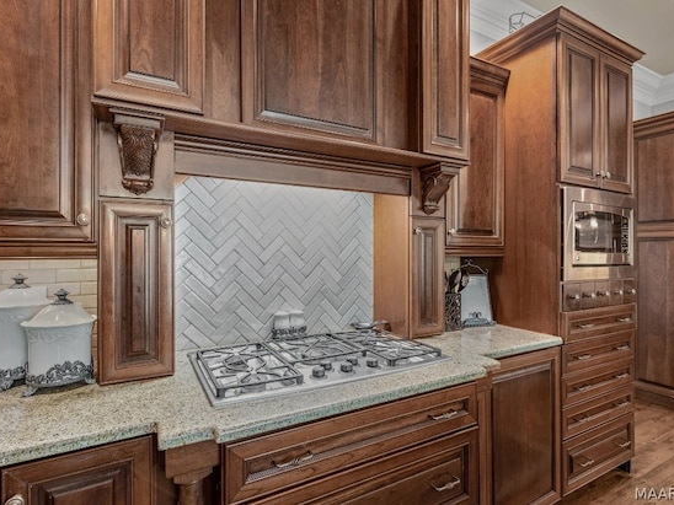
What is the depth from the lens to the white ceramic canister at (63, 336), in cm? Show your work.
Edge pixels: (61, 288), (61, 386)
Real span across the line of sight ≈ 31.3 cm
Span in the image = 386 - 288 = 98 px
Focal length ≈ 390 px
Depth = focal length × real span / span in the image = 390 × 31.3 / 98 = 124.6 cm
